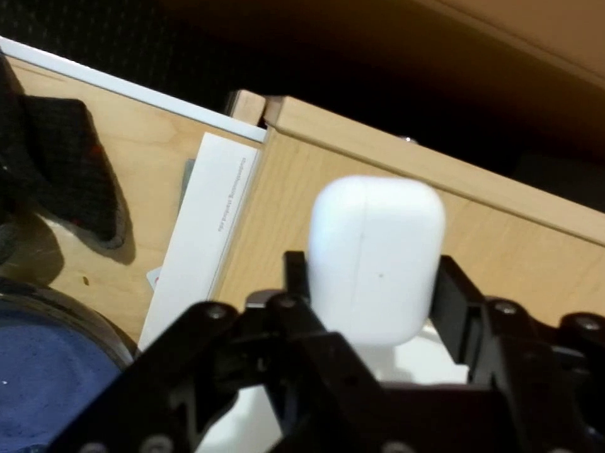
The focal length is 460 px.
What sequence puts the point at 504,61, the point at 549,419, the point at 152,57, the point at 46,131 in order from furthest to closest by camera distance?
the point at 152,57, the point at 504,61, the point at 46,131, the point at 549,419

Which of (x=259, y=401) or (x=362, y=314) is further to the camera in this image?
(x=259, y=401)

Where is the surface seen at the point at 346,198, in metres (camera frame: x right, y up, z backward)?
(0.014, 0.009, -0.151)

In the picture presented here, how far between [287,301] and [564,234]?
0.808 feet

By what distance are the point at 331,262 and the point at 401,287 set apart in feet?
0.08

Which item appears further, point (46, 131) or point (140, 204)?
point (140, 204)

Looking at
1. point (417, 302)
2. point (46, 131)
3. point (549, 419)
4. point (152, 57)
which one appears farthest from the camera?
point (152, 57)

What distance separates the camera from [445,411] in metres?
0.09

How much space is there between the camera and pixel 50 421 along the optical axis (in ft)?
1.04

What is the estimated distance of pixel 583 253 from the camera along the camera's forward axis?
0.30 m

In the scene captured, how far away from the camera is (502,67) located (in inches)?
12.28

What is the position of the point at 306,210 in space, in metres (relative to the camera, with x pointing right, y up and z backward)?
(0.002, 0.009, -0.271)

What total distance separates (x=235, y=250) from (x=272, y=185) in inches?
1.76

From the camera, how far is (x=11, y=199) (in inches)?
10.02

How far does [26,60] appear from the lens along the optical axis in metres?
0.27

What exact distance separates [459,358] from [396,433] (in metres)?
0.07

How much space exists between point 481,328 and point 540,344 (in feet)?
0.08

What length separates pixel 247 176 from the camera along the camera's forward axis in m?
0.30

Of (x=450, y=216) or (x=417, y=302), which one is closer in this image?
(x=417, y=302)

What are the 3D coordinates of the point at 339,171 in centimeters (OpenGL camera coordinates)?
(2.2, 3.2, -26.8)

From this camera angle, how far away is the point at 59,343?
0.31 metres

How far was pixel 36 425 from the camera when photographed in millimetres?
317

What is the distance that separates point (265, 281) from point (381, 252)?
0.444ft
